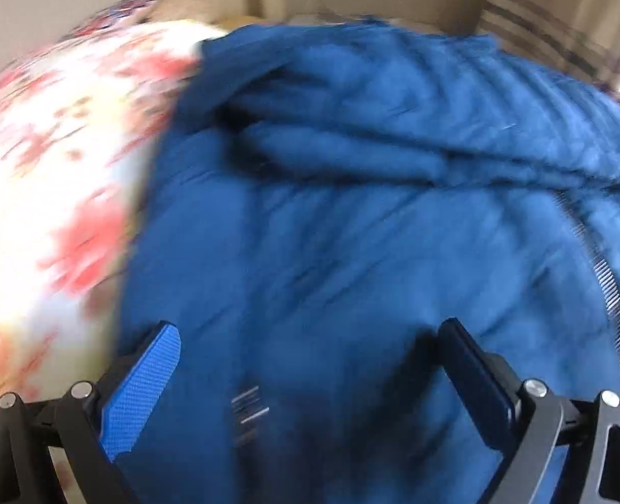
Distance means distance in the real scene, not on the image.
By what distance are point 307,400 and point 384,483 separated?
4.1 centimetres

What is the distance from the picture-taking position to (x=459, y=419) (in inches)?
3.49

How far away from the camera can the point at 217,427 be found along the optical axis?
0.309 feet

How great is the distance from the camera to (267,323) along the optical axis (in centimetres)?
11.6

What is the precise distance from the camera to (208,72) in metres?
0.164

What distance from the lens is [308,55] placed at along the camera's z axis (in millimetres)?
137

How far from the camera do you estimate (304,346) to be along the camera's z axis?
11.0cm

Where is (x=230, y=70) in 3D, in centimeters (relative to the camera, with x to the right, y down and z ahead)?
(-4.4, -10.1, 15.1)

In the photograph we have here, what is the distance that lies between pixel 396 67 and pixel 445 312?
134 millimetres

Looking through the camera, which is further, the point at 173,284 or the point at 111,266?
the point at 111,266

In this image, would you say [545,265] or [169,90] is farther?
[169,90]

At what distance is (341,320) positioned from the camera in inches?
4.45

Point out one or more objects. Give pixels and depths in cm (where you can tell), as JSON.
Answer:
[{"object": "large blue quilted jacket", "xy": [386, 232], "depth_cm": 13.4}, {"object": "floral bedspread", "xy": [21, 217]}, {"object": "curtain", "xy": [563, 4]}]

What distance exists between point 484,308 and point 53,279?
0.731ft

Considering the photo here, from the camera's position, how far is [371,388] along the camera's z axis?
99mm

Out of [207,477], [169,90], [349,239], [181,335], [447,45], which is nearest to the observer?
[207,477]

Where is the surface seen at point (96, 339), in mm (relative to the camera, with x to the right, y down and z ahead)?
(-107, 46, 126)

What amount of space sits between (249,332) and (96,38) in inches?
15.02
